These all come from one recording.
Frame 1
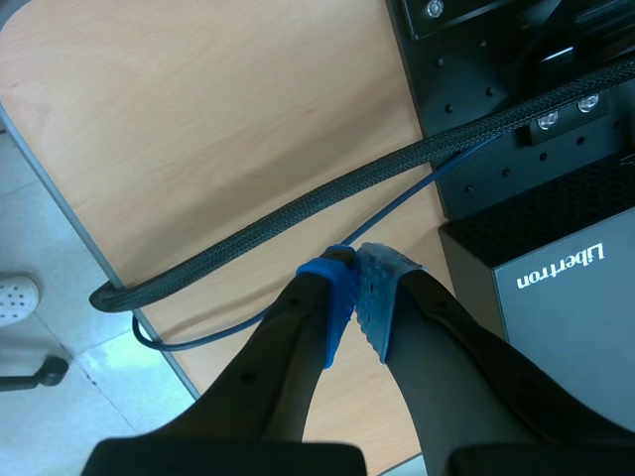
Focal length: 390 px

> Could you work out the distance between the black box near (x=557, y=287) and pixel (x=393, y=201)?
0.118 meters
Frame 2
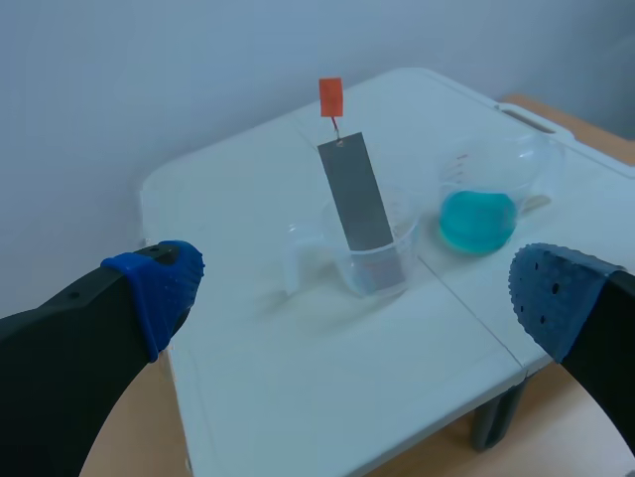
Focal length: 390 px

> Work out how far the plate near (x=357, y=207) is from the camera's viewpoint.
0.377 meters
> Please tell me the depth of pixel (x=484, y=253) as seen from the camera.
0.399 meters
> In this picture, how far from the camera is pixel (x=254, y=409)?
0.334 meters
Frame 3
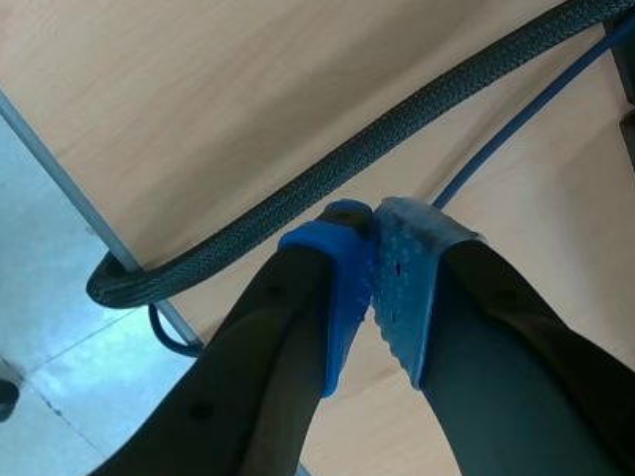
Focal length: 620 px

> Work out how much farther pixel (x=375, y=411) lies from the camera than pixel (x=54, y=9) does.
0.114 meters
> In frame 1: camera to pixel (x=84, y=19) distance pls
0.214 meters
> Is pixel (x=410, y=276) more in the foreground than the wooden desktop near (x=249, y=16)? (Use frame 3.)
yes
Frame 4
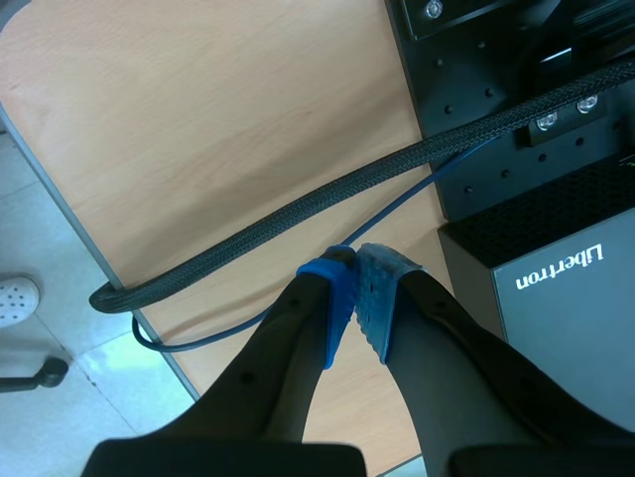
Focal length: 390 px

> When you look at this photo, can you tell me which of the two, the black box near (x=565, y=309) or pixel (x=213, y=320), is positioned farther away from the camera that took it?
pixel (x=213, y=320)
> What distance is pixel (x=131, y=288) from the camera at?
0.264 meters
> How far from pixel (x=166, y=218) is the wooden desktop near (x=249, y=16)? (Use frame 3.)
0.096 meters
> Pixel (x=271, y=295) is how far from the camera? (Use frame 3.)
0.093 meters
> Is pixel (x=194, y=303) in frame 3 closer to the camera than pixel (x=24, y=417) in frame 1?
yes
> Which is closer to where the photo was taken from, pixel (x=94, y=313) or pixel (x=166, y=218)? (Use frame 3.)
pixel (x=166, y=218)
